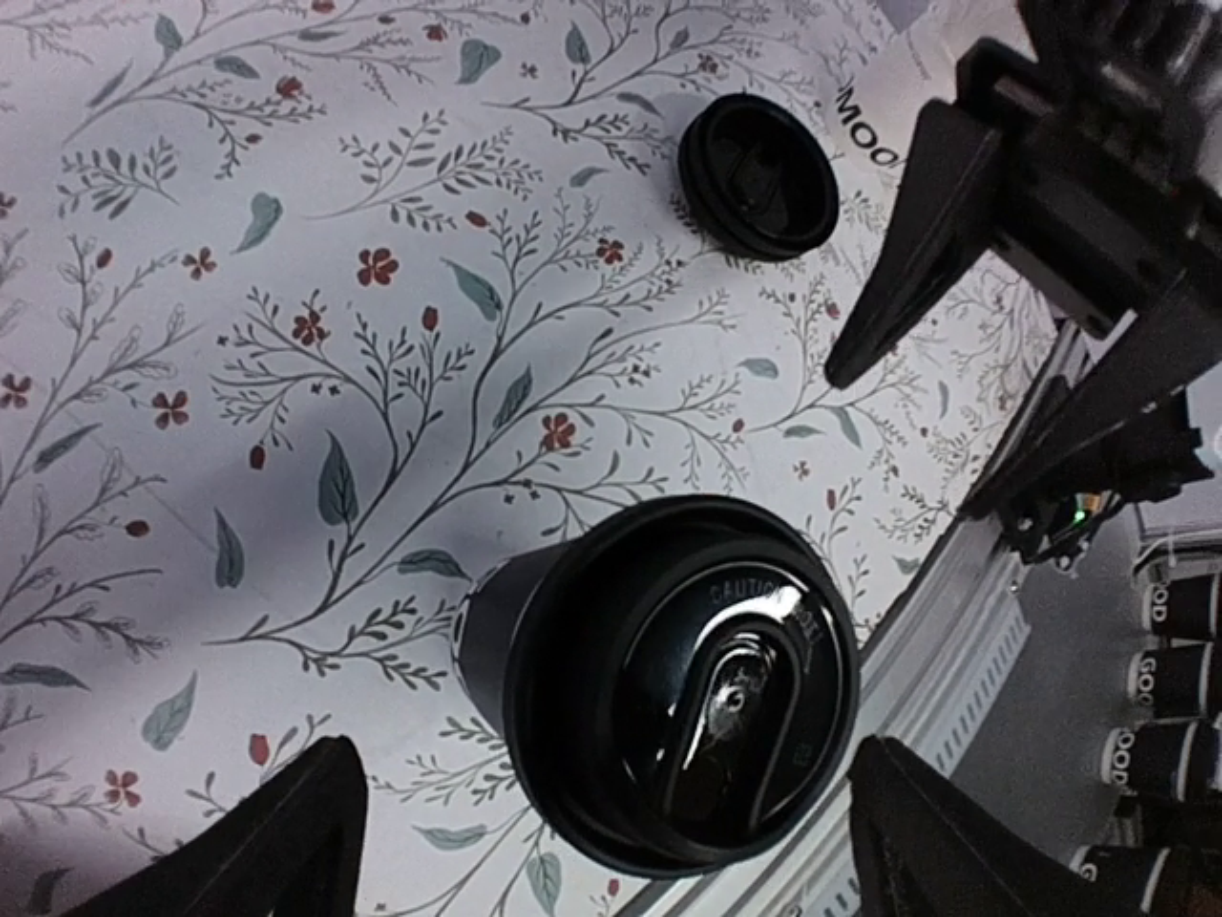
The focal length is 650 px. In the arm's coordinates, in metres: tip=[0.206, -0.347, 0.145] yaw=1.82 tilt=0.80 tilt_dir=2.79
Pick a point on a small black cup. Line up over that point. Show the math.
Small black cup: pixel (659, 663)
Where the gripper would land: (539, 741)
Offset right in the image ≈ 0.019 m
Offset up in the image ≈ 0.016 m
Image right, in the arm's axes = (cos(yaw), sin(yaw)) = (cos(1.82), sin(1.82)) = (-0.247, 0.969)
Image up, in the arm's axes = (-sin(yaw), cos(yaw)) = (-0.969, -0.247)
Move = offset right × image right + offset up × image up = 0.019 × (-0.247, 0.969) + 0.016 × (-0.969, -0.247) = (-0.020, 0.014) m
Target = tip + move = (0.206, -0.347) + (-0.020, 0.014) = (0.186, -0.333) m
Distance to move = √((-0.020)² + 0.014²) = 0.024 m
Lined up before the move (within 0.02 m)? 0.024 ≥ 0.02, so no
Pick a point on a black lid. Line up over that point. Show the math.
Black lid: pixel (757, 176)
Where the gripper would land: (539, 741)
Offset right in the image ≈ 0.159 m
Offset up in the image ≈ 0.231 m
Image right, in the arm's axes = (cos(yaw), sin(yaw)) = (cos(1.82), sin(1.82)) = (-0.247, 0.969)
Image up, in the arm's axes = (-sin(yaw), cos(yaw)) = (-0.969, -0.247)
Move = offset right × image right + offset up × image up = 0.159 × (-0.247, 0.969) + 0.231 × (-0.969, -0.247) = (-0.263, 0.097) m
Target = tip + move = (0.206, -0.347) + (-0.263, 0.097) = (-0.057, -0.250) m
Distance to move = √((-0.263)² + 0.097²) = 0.280 m
Lined up before the move (within 0.02 m)? 0.280 ≥ 0.02, so no
